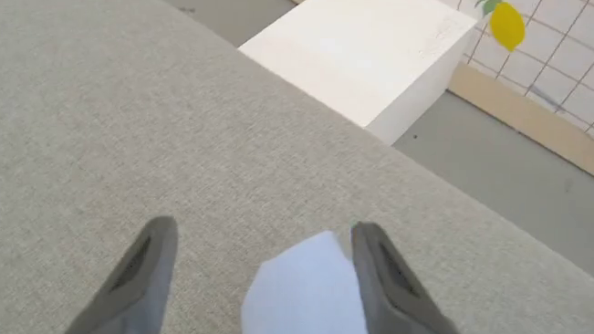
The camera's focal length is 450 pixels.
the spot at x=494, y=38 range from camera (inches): 28
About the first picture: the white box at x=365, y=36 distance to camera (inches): 26
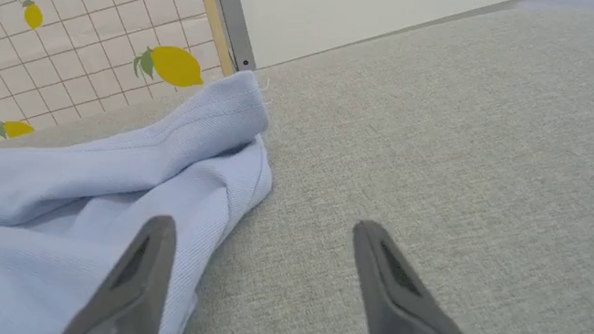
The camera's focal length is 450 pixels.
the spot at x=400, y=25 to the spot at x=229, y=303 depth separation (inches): 36
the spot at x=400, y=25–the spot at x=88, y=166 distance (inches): 38
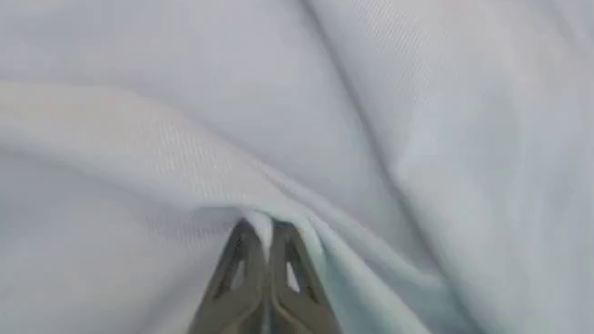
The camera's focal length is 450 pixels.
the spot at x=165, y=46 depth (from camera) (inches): 5
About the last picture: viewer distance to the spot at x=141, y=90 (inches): 5
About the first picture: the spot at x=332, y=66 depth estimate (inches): 25
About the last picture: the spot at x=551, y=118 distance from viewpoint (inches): 5
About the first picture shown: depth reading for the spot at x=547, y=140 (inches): 29
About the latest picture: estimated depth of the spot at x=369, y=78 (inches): 5
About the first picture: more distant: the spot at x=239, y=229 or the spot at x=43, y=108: spot at x=43, y=108
